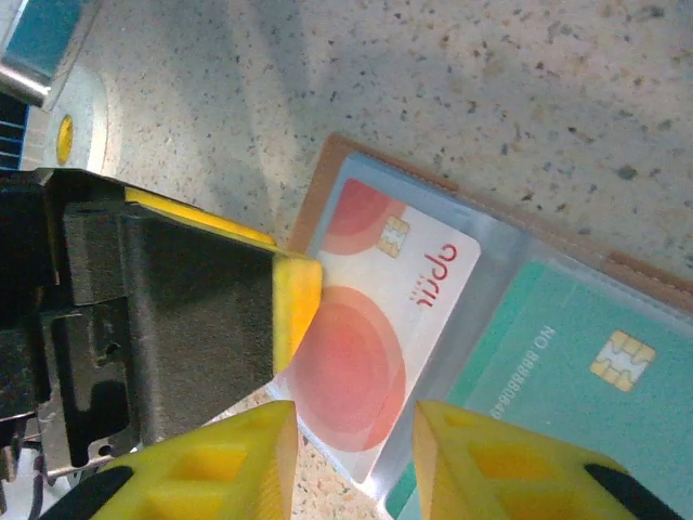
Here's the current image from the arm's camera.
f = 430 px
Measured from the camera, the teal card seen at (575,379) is 3.7 inches away.
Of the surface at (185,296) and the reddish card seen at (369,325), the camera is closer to the surface at (185,296).
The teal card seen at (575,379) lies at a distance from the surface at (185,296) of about 3.6 inches.
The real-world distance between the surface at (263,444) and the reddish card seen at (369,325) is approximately 2.7 inches.
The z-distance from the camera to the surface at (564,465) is 2.5 inches.
